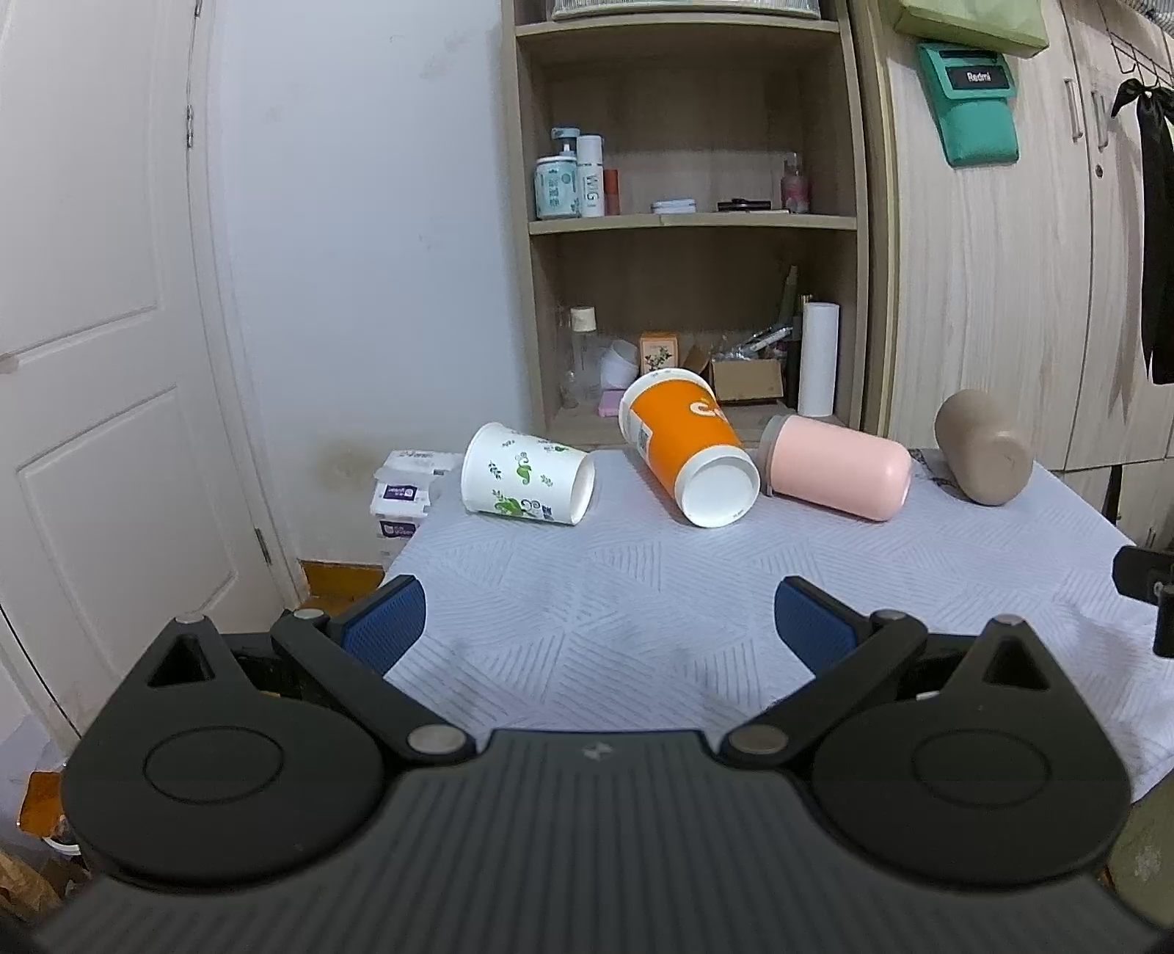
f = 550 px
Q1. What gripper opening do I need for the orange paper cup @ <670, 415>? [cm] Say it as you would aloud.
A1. seven centimetres

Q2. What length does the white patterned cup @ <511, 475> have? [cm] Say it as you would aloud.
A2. ten centimetres

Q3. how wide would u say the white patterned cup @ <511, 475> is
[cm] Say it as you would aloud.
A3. six centimetres

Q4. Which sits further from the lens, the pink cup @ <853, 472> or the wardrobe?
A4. the wardrobe

